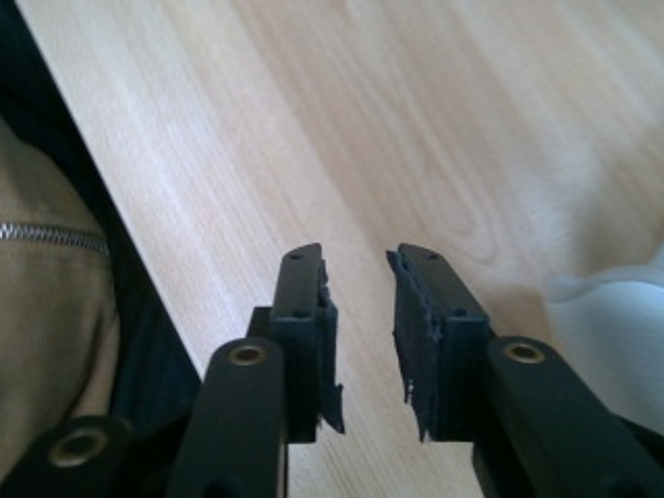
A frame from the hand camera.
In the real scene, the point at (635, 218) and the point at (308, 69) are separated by 5.4 inches, point to point.
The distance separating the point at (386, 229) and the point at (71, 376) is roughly 6.7 inches.
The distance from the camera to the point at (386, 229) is 6.9 inches.
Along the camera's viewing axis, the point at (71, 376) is 8.6 inches out.
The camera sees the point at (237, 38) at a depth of 7.4 inches.
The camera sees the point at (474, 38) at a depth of 7.1 inches.
